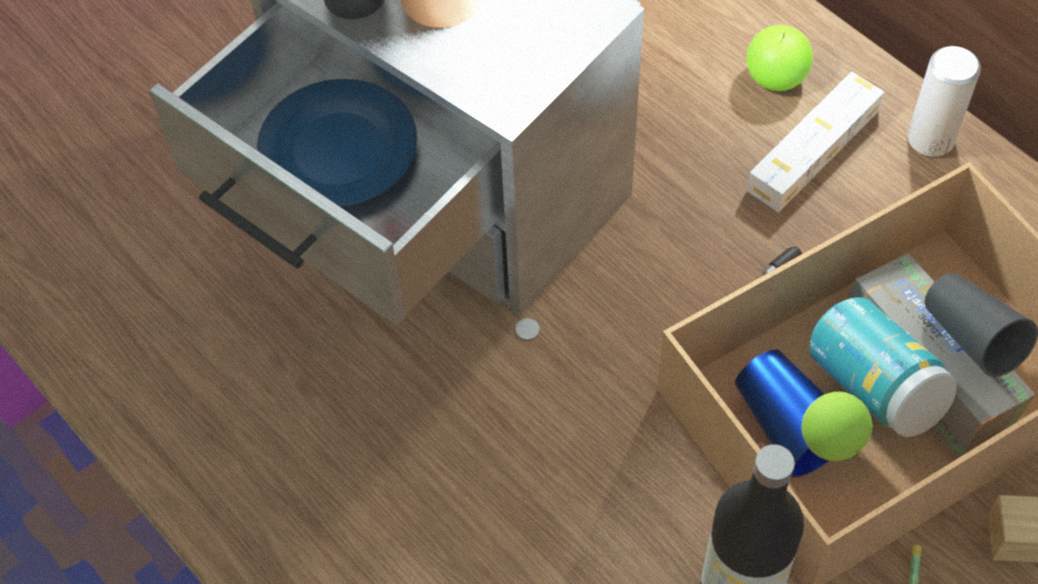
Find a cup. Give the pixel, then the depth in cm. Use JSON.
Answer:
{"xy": [981, 324], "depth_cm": 145.0}

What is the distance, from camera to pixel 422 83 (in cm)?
141.9

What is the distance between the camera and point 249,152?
4.598ft

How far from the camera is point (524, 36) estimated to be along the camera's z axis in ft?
4.741

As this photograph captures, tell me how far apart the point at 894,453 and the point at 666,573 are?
0.868 feet

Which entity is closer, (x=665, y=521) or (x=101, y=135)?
(x=665, y=521)

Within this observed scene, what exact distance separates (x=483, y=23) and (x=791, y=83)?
1.501ft

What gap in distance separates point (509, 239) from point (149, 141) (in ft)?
1.644

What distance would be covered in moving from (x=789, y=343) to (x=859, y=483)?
0.170 metres

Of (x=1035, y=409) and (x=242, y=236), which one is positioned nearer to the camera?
(x=1035, y=409)

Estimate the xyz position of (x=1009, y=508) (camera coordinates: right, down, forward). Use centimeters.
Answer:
(46.5, 20.5, 145.7)

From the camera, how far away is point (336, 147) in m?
1.555

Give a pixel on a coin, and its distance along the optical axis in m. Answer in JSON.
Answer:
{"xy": [527, 328], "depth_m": 1.627}

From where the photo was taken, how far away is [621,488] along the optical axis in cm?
152.9

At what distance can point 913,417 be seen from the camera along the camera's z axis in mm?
1453

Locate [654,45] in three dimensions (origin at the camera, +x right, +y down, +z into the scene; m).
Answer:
(0.162, -0.294, 1.831)

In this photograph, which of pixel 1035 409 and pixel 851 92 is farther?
pixel 851 92

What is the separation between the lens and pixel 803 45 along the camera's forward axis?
5.721 feet

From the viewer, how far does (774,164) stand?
1691mm
